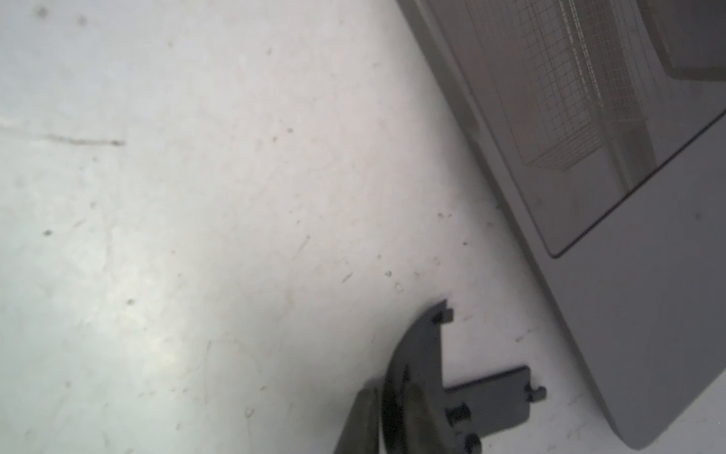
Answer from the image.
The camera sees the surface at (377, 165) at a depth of 0.09 m.
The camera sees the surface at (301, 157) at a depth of 0.08 m.
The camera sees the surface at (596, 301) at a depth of 0.10 m.
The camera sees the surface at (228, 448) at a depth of 0.09 m.
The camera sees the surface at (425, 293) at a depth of 0.10 m.
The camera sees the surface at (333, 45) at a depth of 0.08 m.
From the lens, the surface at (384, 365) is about 0.10 m away.
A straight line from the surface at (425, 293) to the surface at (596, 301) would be 0.05 m long.
